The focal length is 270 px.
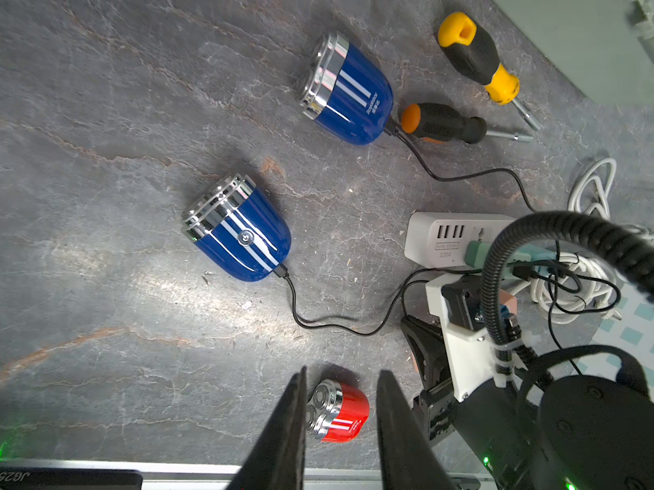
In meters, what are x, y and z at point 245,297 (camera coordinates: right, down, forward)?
(-0.068, 0.042, 0.238)

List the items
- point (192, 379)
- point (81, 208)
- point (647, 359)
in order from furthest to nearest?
1. point (647, 359)
2. point (192, 379)
3. point (81, 208)

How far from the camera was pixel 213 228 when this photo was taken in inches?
7.20

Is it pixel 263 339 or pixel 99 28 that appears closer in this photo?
pixel 99 28

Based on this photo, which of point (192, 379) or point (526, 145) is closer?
point (192, 379)

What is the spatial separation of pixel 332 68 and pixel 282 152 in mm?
67

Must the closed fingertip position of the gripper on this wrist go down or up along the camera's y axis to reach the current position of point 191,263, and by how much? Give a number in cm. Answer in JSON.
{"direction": "up", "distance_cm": 3.5}

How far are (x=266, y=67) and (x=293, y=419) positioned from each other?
20.4 cm

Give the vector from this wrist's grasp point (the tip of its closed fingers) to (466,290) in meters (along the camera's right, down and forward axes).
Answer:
(0.103, -0.015, 0.110)

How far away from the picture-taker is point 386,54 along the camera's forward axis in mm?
225

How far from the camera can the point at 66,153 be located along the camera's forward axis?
0.551 ft

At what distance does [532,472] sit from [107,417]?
294 millimetres

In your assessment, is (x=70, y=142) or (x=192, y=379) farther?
(x=192, y=379)

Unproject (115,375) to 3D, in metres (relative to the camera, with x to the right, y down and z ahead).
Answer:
(-0.158, 0.092, 0.215)

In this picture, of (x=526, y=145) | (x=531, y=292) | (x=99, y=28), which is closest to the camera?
(x=99, y=28)

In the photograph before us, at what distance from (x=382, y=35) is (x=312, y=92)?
3.64 inches

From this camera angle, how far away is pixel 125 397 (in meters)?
0.22

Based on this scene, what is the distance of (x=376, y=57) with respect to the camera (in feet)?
0.73

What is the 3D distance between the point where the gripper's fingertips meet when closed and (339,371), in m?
0.23

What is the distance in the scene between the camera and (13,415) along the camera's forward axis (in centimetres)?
19.7

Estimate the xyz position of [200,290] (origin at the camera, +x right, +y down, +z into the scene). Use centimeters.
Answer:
(-9.9, 3.4, 22.1)

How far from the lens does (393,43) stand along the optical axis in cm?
22.4

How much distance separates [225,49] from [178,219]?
0.372 feet

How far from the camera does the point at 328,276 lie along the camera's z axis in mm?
264

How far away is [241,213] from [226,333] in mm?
109

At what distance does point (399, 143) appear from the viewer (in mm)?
254

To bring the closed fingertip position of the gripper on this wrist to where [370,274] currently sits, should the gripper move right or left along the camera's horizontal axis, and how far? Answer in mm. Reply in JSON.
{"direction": "right", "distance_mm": 42}
